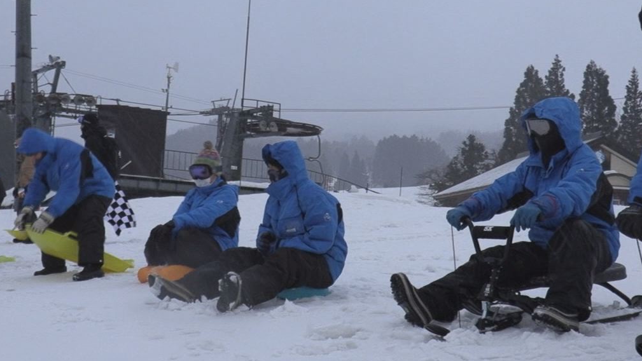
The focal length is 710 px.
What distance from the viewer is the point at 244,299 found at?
446 cm

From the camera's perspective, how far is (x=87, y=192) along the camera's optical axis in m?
6.56

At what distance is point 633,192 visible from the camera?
3.06 m

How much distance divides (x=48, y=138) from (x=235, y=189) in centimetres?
206

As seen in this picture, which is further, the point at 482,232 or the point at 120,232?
the point at 120,232

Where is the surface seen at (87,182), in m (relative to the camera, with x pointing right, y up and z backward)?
(-2.20, -0.02, -6.56)

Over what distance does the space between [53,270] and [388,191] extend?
31743 mm

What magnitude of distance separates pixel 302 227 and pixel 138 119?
2567cm

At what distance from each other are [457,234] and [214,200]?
16.5ft

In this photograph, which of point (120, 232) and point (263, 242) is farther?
point (120, 232)

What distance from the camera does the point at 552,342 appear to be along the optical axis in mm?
3544

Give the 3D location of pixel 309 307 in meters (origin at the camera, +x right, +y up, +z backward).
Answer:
(-0.08, -0.85, -4.74)

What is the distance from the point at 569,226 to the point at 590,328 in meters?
0.55

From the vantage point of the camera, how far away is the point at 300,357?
353 cm

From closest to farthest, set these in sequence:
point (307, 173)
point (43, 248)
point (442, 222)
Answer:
1. point (307, 173)
2. point (43, 248)
3. point (442, 222)

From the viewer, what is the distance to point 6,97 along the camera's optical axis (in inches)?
1015

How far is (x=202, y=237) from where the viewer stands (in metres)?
5.80

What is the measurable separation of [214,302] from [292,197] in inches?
36.0

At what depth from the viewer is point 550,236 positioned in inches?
166

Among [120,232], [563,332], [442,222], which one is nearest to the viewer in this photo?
[563,332]

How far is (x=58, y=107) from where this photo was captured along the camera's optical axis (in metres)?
26.8

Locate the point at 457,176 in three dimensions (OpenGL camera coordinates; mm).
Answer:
(9162, 292, -48086)

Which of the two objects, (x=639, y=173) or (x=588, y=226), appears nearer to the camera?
(x=639, y=173)
